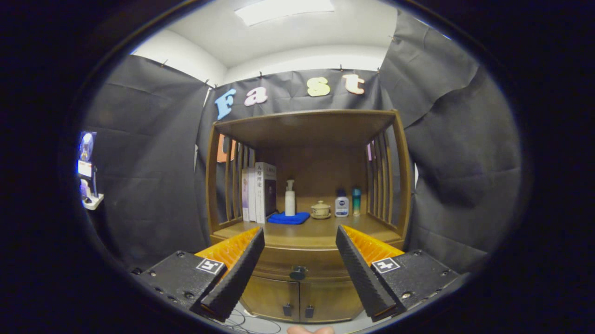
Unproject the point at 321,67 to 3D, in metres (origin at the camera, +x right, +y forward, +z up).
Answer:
(0.207, 1.169, 1.204)

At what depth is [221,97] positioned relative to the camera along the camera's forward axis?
1.175 meters

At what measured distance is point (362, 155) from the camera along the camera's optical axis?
0.645 metres

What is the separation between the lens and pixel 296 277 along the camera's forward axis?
0.868ft

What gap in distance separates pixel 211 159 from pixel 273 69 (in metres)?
2.061

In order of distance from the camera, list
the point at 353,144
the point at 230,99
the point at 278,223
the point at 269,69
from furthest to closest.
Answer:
1. the point at 269,69
2. the point at 230,99
3. the point at 353,144
4. the point at 278,223

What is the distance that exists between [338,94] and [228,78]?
201.8 centimetres

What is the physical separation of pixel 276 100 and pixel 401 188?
3.795 ft

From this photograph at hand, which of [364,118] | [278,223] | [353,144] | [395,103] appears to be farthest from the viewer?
[395,103]

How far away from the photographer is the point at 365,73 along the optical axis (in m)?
1.048

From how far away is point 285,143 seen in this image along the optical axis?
2.036 ft

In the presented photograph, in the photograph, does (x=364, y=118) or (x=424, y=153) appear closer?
(x=364, y=118)

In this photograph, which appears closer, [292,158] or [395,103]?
[292,158]

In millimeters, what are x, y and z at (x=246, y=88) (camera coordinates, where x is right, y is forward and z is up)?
(-537, 1179, 905)

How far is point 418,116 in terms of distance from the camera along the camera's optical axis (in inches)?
26.16

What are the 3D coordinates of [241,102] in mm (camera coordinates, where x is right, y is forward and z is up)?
(-544, 1146, 695)

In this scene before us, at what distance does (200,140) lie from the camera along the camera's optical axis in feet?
3.436

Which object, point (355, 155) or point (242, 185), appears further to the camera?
point (355, 155)

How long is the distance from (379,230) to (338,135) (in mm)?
398

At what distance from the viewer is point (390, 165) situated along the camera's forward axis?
0.390 metres

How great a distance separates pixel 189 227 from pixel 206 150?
2.414 ft

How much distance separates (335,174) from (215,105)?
1.344 meters

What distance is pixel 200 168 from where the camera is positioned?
3.357 ft
